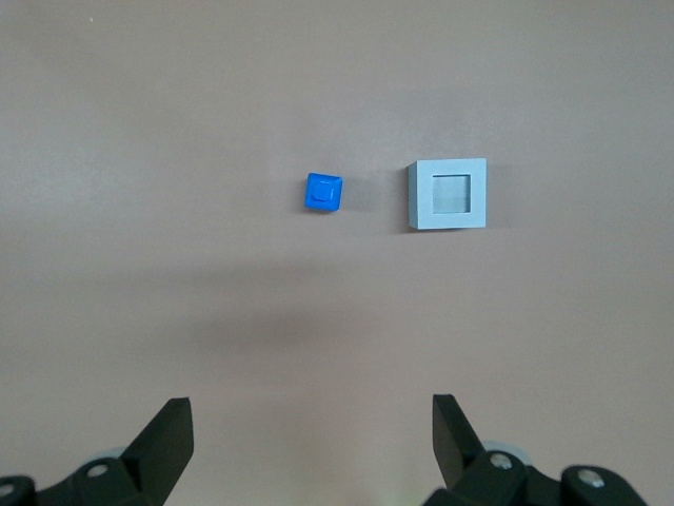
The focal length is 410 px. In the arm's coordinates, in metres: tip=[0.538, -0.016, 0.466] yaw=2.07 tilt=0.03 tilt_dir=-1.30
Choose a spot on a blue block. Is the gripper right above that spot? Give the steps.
Blue block: pixel (448, 189)
Going straight down, the gripper lands at: (344, 250)
Gap right in the image ≈ 0.141 m
Gap up in the image ≈ 0.088 m
Image right, in the arm's axes = (cos(yaw), sin(yaw)) = (cos(2.07), sin(2.07)) = (-0.479, 0.878)
Image up, in the arm's axes = (-sin(yaw), cos(yaw)) = (-0.878, -0.479)
Move = gap right · image right + gap up · image up = 0.141 · (-0.479, 0.878) + 0.088 · (-0.878, -0.479) = (-0.145, 0.082) m
Goal = tip + move = (0.538, -0.016) + (-0.145, 0.082) = (0.393, 0.066) m
Length of the move = √((-0.145)² + 0.082²) = 0.167 m
Lined up (within 0.02 m)? 0.167 ≥ 0.02, so no
